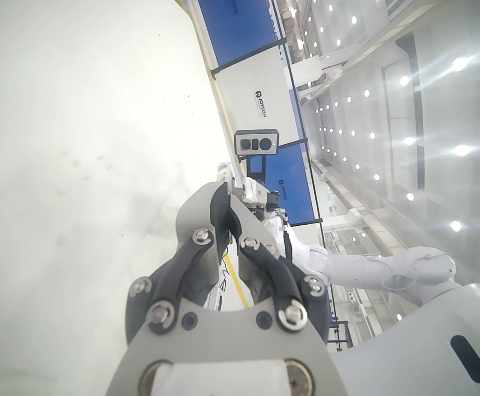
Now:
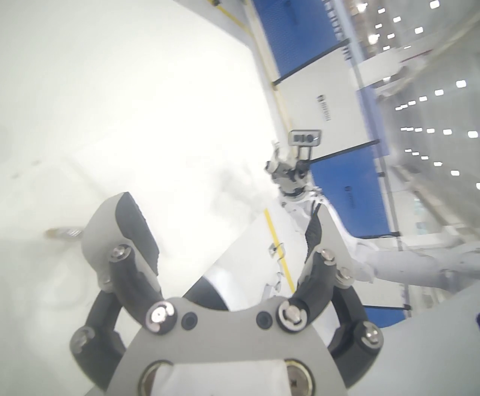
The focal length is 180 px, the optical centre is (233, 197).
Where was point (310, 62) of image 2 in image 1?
[248, 56]
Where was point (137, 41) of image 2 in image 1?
out of view
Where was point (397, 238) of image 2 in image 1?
[320, 224]
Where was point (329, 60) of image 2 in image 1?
[265, 57]
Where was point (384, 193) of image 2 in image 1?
[309, 186]
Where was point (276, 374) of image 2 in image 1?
on the gripper
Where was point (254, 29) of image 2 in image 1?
[190, 9]
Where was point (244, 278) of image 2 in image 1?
hidden
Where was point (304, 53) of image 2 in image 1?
[242, 46]
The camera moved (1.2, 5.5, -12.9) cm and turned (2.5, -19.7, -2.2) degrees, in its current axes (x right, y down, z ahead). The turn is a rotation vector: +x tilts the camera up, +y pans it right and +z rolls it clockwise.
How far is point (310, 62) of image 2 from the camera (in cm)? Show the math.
In image 1: (248, 56)
Lens distortion: too large to triangulate
Depth by eye: about 239.6 cm
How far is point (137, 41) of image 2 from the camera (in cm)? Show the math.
In image 1: out of view, so can't triangulate
Depth by eye: about 30.0 cm
